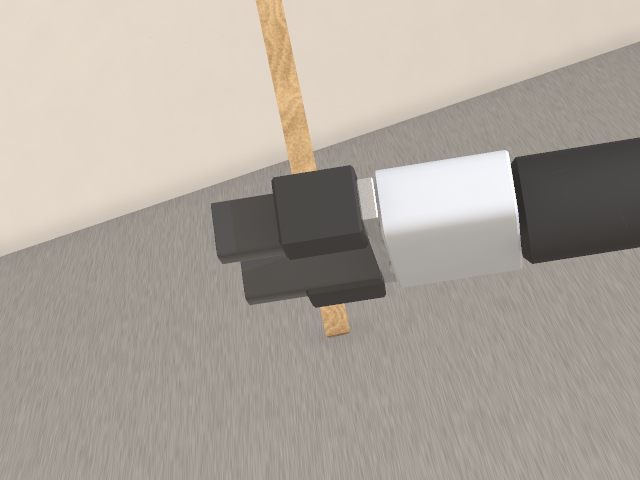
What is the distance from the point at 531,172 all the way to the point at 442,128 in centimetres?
329.6

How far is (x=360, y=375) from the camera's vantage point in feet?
9.242

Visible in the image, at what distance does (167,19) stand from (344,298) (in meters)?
3.108

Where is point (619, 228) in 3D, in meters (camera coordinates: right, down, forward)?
(0.110, -0.004, 0.795)

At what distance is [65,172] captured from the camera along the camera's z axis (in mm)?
3860

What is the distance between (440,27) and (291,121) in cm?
137.2

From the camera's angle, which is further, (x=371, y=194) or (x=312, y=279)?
(x=312, y=279)

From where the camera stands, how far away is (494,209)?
770 mm

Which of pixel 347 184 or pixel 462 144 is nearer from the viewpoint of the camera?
pixel 347 184

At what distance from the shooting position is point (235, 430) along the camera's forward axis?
8.894 ft

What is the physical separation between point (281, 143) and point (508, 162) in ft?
10.875

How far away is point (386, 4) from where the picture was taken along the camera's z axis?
4.162 metres

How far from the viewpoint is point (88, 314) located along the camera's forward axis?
3349 millimetres

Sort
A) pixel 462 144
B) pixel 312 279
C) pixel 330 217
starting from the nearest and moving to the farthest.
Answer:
pixel 330 217 < pixel 312 279 < pixel 462 144

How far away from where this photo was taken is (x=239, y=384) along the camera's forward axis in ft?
9.449

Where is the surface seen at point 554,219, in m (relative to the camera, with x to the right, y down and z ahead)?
(0.086, -0.007, 0.794)

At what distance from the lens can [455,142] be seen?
395.7cm

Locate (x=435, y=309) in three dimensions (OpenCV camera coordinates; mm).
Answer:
(161, 97, 3023)

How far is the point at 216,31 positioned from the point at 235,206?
3.222m

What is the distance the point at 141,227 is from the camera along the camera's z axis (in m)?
3.815

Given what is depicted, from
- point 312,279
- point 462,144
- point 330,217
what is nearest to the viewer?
point 330,217

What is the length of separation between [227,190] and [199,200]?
0.061m

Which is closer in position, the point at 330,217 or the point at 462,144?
the point at 330,217
